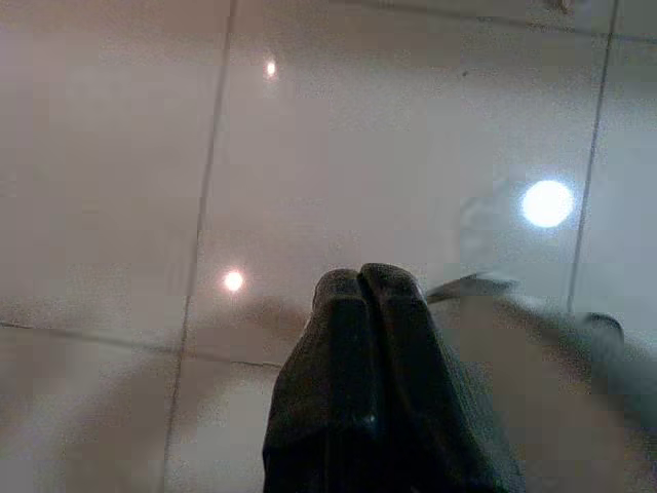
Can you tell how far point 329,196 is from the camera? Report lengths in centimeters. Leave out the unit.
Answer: 64.1
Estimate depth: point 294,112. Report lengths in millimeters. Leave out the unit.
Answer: 636
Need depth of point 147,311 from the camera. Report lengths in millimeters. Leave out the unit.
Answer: 651
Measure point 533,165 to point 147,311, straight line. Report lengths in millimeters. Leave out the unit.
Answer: 636
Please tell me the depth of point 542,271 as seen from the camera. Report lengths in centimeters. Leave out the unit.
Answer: 63.1
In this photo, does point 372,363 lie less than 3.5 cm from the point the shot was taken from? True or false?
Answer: False
